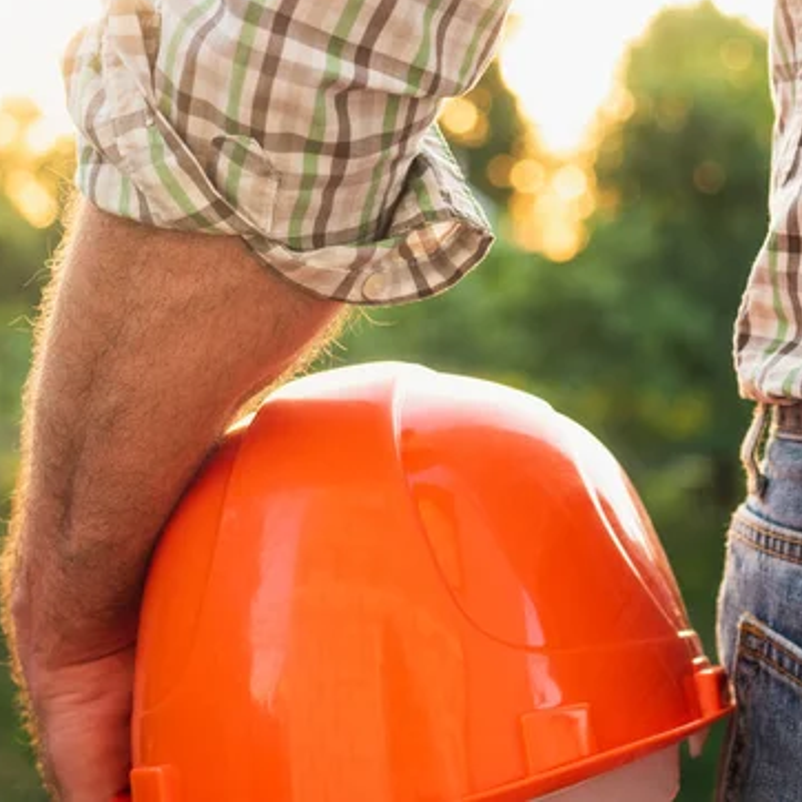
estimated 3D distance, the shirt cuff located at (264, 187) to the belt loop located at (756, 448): 25 centimeters
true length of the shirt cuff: 16 centimeters
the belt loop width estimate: 1 centimeter
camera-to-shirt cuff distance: 83 centimeters
